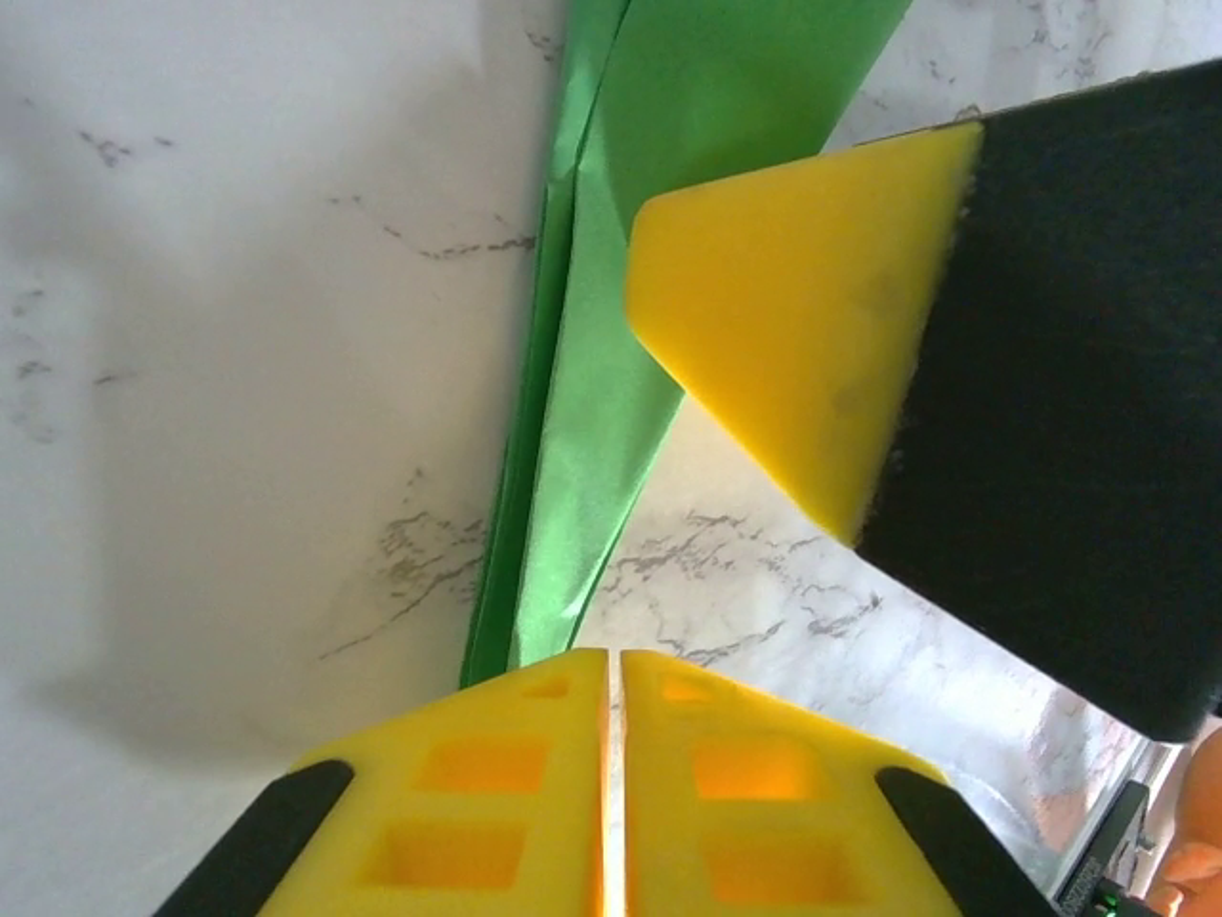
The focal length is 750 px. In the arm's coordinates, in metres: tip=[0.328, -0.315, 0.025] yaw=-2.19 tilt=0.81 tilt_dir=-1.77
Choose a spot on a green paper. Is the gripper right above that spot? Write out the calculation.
Green paper: at (707, 90)
Spot straight below the gripper: (555, 655)
Offset right in the picture ≈ 0.022 m
Offset up in the picture ≈ 0.074 m
Picture right, in the arm's axes = (cos(yaw), sin(yaw)) = (cos(-2.19), sin(-2.19)) = (-0.580, -0.814)
Picture up, in the arm's axes = (-sin(yaw), cos(yaw)) = (0.814, -0.580)
Move = offset right · picture right + offset up · picture up = 0.022 · (-0.580, -0.814) + 0.074 · (0.814, -0.580) = (0.047, -0.061) m
New position = tip + move = (0.328, -0.315) + (0.047, -0.061) = (0.375, -0.376) m
Length of the move = √(0.047² + (-0.061)²) = 0.077 m
Lined up (within 0.02 m)? 0.077 ≥ 0.02, so no
